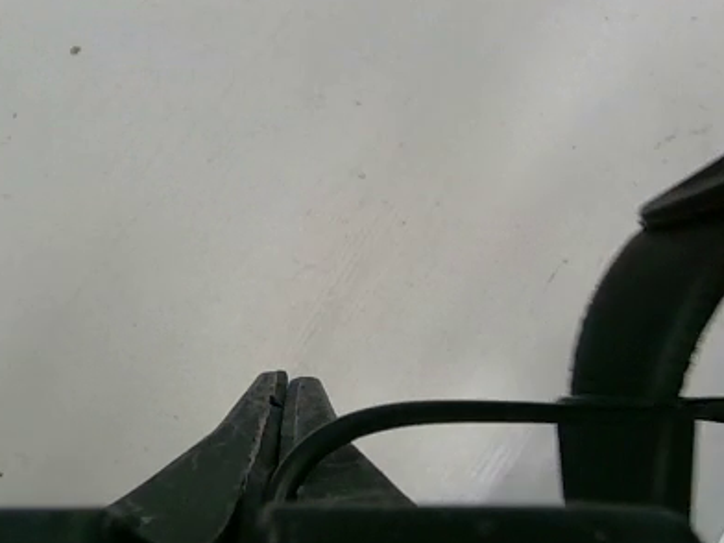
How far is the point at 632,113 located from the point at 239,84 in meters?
0.25

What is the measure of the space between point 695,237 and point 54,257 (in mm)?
359

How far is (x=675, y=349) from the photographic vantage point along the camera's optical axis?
160 millimetres

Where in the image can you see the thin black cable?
[551,409]

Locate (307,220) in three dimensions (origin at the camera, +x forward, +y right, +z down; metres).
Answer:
(0.438, -0.033, -0.030)

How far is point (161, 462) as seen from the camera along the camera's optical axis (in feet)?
1.31

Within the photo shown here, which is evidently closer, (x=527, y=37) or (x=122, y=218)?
(x=122, y=218)

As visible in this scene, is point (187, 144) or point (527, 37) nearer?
point (187, 144)

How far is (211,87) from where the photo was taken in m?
0.45

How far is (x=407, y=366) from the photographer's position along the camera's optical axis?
42.2 centimetres

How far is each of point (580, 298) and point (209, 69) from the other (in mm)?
268

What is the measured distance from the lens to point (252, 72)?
458mm

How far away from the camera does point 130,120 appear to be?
0.45m

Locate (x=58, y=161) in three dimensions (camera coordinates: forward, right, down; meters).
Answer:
(0.435, -0.186, -0.067)

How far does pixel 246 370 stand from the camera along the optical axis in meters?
0.41

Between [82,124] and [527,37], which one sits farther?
[527,37]

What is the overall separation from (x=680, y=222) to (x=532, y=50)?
0.32m

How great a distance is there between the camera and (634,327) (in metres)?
0.17
